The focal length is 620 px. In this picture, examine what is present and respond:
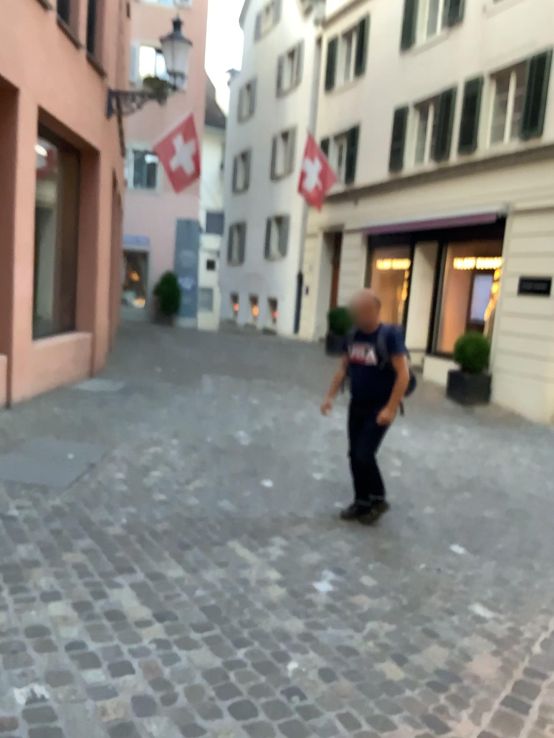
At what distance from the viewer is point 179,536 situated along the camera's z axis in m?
3.61

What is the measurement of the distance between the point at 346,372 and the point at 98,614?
235 cm

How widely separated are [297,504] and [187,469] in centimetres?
97

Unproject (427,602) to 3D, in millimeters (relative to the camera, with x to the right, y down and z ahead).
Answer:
(793, 1269, 3279)

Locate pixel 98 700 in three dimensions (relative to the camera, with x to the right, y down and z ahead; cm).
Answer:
(-57, 110, 202)

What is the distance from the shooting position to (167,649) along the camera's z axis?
2.41 metres

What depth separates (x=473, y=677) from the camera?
2578 mm

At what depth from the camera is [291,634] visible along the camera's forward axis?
269 centimetres

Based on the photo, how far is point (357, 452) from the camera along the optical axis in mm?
4340

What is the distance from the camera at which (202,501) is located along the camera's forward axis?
167 inches

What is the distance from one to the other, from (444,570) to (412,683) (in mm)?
1434

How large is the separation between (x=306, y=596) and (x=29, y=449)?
2524mm

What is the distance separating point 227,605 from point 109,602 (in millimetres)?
528

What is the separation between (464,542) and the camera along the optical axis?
4.48 m

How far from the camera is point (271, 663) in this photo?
7.99 feet

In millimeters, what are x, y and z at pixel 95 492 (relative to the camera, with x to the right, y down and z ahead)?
(-1174, 859, 4062)

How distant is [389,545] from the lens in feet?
13.3
